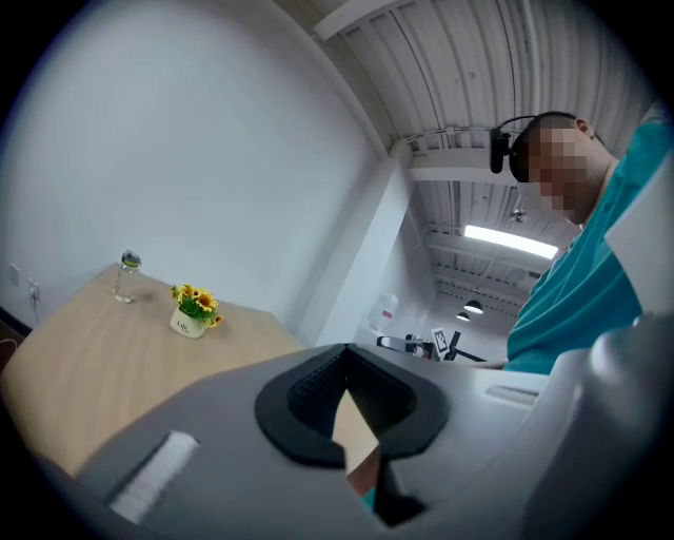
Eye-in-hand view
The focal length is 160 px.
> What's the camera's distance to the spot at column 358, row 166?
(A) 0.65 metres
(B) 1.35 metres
(B)
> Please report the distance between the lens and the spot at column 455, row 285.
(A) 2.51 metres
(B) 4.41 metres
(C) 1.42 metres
(B)
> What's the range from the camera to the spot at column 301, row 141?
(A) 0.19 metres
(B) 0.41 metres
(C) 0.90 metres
(C)
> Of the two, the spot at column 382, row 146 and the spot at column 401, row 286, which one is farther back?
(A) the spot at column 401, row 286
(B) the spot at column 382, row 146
(A)
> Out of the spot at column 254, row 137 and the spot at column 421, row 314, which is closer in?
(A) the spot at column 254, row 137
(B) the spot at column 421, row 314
(A)
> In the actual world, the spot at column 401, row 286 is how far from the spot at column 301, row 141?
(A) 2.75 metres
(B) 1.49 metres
(A)
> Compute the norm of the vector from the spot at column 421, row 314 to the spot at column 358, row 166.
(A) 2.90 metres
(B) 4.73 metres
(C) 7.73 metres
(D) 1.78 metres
(B)
